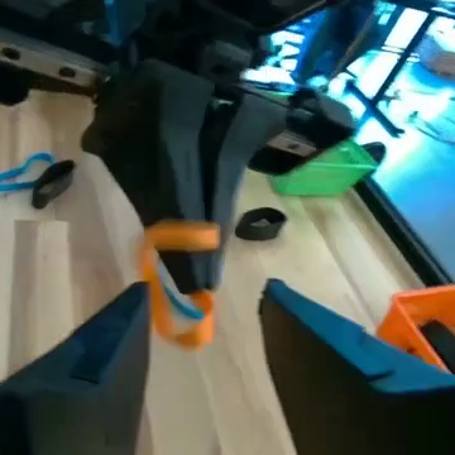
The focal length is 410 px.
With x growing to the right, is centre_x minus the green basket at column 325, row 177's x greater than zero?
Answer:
no
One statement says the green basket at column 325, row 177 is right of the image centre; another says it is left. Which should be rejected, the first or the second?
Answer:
the second
